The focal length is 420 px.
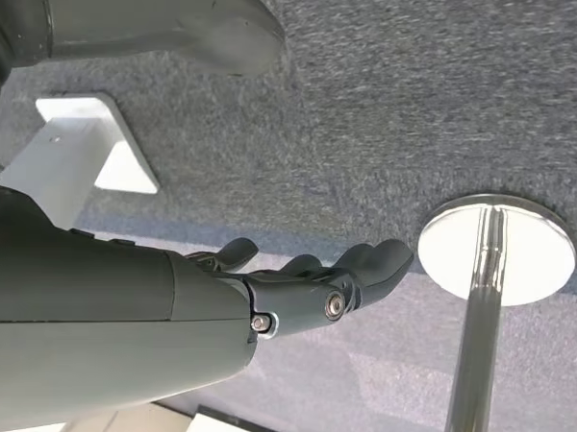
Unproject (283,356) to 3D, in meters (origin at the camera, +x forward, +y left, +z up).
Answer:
(1.532, 0.019, -0.522)

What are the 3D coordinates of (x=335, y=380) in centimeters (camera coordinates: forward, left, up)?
(150.4, -17.1, -60.2)

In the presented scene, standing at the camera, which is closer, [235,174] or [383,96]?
[383,96]

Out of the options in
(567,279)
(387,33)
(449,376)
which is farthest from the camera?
(449,376)

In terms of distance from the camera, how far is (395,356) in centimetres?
125.3

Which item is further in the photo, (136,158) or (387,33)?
(136,158)

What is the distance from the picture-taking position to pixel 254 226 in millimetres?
1093

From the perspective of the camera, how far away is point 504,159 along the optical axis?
0.711m

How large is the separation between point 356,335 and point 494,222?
2.065 feet

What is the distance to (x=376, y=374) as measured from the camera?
1.366 m

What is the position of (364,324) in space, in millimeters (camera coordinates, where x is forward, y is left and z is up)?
(1199, -223, -317)

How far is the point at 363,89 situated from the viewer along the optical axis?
72.2cm

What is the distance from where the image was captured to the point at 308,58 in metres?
0.721

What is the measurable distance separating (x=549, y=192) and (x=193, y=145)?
73.9cm

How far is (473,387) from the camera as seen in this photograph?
60.4cm

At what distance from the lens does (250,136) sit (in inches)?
35.08

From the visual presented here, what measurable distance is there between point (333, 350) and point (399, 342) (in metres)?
0.258

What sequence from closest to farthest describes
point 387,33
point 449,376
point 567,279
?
point 387,33, point 567,279, point 449,376

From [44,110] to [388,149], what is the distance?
860 millimetres

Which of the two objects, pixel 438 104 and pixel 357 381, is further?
pixel 357 381

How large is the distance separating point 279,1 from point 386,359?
1.054 metres

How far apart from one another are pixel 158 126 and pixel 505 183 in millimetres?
753

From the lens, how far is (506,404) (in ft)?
3.906
